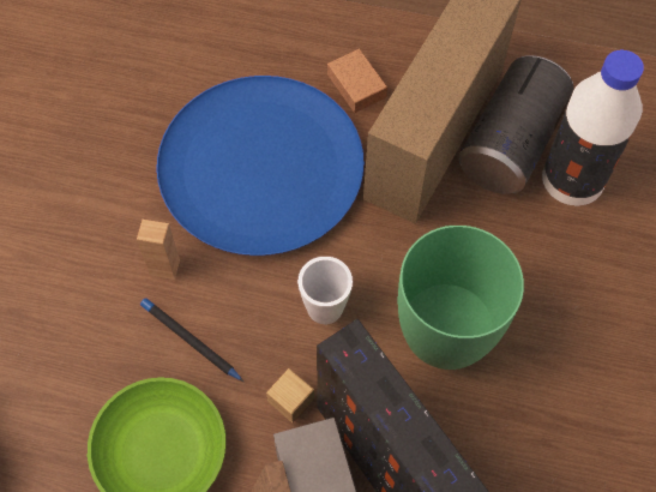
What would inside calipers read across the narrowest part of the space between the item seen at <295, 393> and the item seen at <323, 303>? 52 millimetres
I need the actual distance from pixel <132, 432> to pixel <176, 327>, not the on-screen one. 98 millimetres
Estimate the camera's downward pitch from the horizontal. 65°
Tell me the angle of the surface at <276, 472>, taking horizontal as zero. 12°
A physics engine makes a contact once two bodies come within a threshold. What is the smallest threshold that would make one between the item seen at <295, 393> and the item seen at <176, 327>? 27 millimetres
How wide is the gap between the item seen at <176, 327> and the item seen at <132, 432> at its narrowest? 34 millimetres
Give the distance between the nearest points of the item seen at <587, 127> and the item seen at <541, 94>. 5 millimetres
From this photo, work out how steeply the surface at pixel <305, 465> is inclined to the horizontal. 0°
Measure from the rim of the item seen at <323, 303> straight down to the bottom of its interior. 57 millimetres
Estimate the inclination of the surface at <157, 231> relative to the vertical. 90°
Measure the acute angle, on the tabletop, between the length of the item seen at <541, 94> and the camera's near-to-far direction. 28°
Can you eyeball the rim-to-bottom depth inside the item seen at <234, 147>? 12 millimetres
